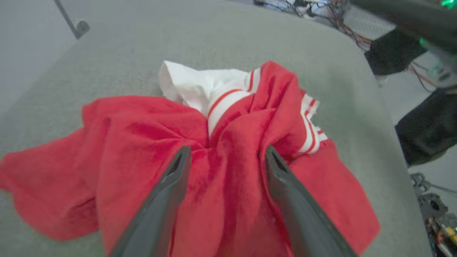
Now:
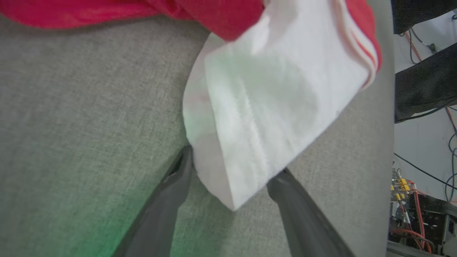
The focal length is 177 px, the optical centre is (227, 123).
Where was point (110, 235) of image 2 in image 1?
out of view
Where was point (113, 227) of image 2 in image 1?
out of view
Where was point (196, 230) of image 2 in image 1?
out of view
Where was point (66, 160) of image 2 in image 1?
out of view
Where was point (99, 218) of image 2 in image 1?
out of view
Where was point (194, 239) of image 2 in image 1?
out of view
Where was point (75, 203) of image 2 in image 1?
out of view
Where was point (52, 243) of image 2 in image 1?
out of view
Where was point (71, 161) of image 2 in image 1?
out of view
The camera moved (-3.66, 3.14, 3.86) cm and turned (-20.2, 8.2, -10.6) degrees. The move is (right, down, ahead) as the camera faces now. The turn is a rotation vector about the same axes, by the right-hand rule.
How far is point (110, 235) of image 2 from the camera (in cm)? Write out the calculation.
In image 1: out of view, so can't triangulate
Depth ≈ 9.2 cm
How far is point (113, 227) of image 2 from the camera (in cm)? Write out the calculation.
In image 1: out of view, so can't triangulate
Depth ≈ 9.3 cm
